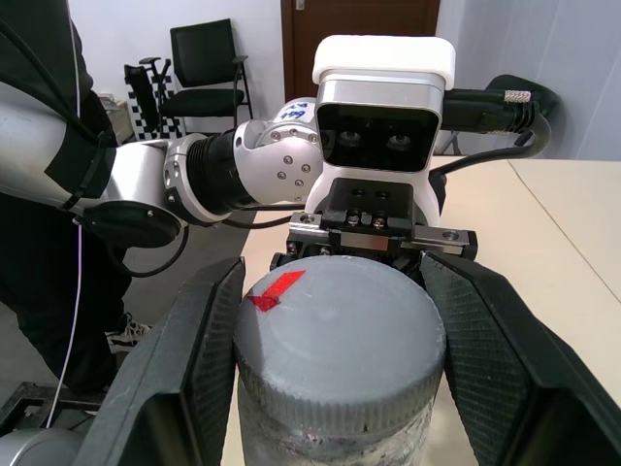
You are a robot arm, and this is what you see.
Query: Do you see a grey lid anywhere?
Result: yes
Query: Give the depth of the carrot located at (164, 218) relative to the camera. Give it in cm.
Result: I don't see any carrot in this image.
